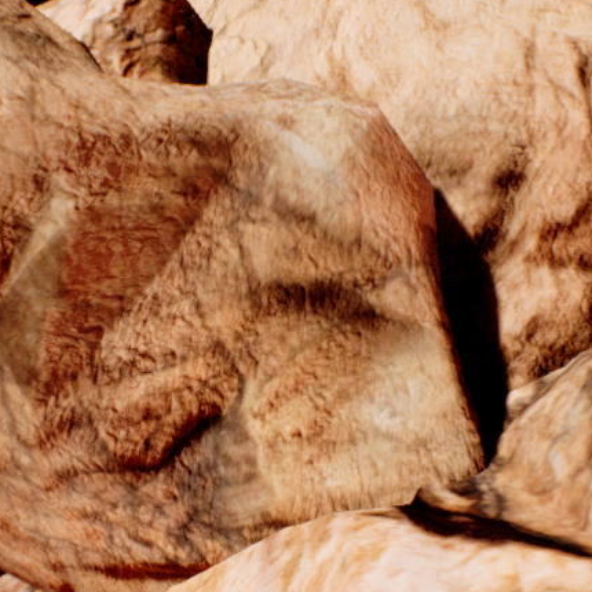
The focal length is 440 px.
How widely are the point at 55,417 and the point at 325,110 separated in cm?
454

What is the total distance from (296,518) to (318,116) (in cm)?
444

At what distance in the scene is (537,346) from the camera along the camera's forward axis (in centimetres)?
653

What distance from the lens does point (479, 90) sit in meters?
7.08

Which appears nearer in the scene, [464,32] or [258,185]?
[258,185]

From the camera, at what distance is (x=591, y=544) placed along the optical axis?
121 inches

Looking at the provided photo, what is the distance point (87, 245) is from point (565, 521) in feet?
16.8

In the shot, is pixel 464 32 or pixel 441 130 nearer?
pixel 441 130

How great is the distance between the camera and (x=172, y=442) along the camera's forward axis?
4.48 m

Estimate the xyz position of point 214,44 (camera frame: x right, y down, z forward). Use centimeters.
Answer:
(-172, -492, 937)

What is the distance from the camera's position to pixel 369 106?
223 inches

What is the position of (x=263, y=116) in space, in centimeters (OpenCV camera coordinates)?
(-42, -200, 533)

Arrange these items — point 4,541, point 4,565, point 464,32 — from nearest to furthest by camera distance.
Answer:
point 4,541
point 4,565
point 464,32

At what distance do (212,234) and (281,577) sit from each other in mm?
3717

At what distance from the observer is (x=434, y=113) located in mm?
7014

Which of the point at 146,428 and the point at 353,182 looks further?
the point at 353,182

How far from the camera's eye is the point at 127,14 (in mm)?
8624

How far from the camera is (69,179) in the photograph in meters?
4.67

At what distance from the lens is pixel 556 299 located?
6367 millimetres

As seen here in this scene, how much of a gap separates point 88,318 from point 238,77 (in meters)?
5.91

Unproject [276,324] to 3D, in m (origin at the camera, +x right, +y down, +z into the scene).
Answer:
(-0.26, 0.35, 5.10)

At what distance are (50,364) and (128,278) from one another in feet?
4.17

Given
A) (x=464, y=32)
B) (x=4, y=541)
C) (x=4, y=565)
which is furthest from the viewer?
(x=464, y=32)
